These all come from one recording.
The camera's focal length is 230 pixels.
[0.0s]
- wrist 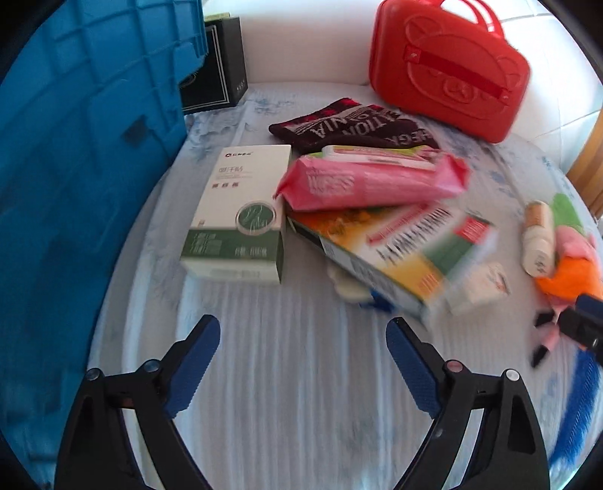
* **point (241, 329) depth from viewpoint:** 17 centimeters.
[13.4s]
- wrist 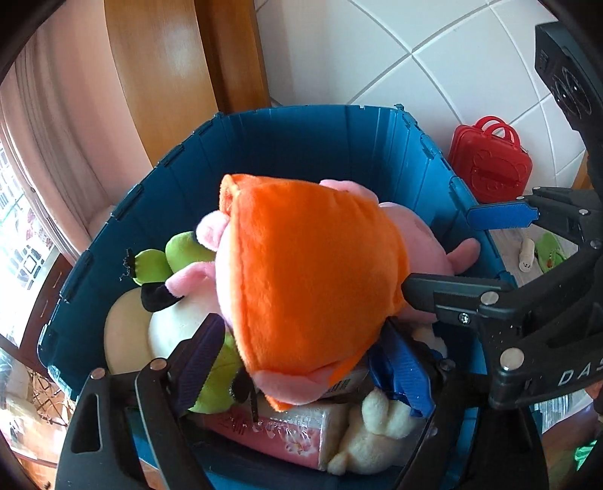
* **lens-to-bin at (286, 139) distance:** 46 centimeters.
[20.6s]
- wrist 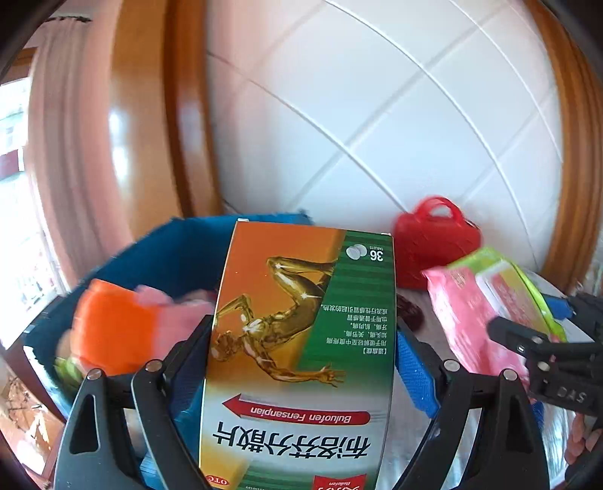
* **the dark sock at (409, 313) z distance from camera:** 57 centimeters.
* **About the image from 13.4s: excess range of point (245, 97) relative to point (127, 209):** 27 centimeters.
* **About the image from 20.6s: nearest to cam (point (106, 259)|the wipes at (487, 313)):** The wipes at (487, 313).
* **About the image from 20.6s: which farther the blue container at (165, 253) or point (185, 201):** Point (185, 201).
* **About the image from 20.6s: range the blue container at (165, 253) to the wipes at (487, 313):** 64 centimeters.
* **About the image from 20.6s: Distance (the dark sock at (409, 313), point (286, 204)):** 53 centimeters.
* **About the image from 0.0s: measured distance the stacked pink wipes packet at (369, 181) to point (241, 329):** 15 centimeters.
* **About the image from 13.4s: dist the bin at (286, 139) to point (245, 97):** 20 centimeters.
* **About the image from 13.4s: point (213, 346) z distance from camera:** 10 centimeters.
